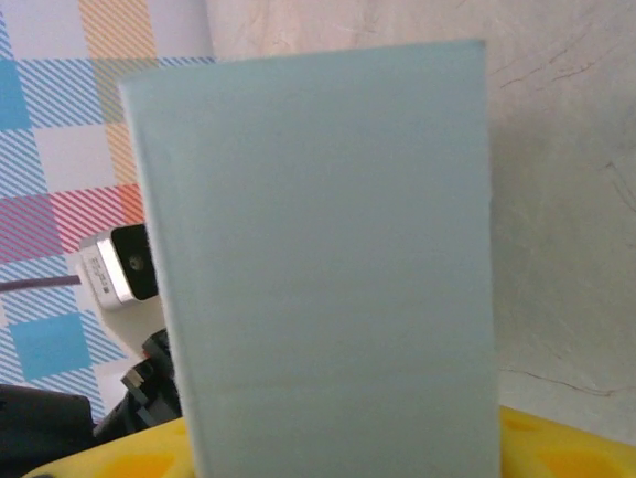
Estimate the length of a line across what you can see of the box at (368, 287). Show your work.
True span ≈ 4.3 cm
Opposite edges: (162, 297), (491, 282)
Span in pixels = √((491 - 162)² + (297 - 282)²) = 329 px
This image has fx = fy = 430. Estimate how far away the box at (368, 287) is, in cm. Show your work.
Depth = focal length · true span / span in pixels = 430 · 4.3 / 329 = 5.6 cm
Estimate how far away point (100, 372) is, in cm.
65.6
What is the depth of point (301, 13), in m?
0.27
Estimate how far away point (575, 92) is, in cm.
10.5
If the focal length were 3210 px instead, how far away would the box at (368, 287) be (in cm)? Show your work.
Depth = focal length · true span / span in pixels = 3210 · 4.3 / 329 = 42.0 cm
